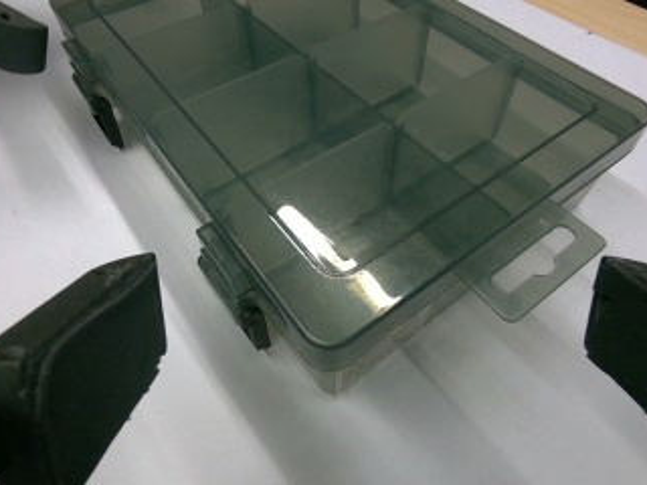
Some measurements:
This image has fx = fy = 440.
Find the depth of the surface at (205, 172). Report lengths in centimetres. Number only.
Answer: 12.5
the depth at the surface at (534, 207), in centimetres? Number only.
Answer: 11.8
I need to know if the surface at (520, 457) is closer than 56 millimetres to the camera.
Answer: nope
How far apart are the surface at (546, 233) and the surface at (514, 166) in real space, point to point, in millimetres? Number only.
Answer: 21
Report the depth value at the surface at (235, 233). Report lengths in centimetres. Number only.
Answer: 11.3
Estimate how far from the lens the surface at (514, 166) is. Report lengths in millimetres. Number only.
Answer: 126
